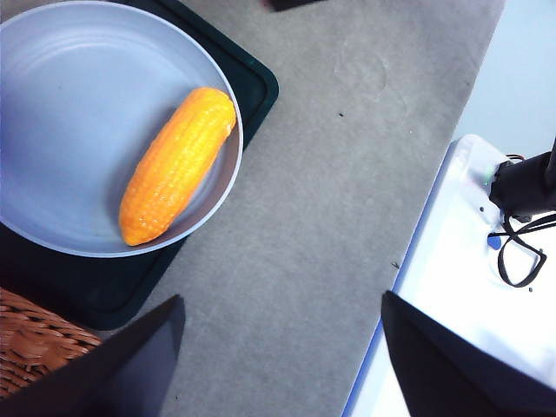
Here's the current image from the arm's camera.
### Wider than 3 centimeters? I mean the corn seen at (178, 164).
Yes

### If I'm looking through this camera, how far away is the basket seen at (35, 340)? Roughly is fine.
Approx. 24 centimeters

### Estimate depth: the corn seen at (178, 164). Roughly is fine.
Approx. 29 centimeters

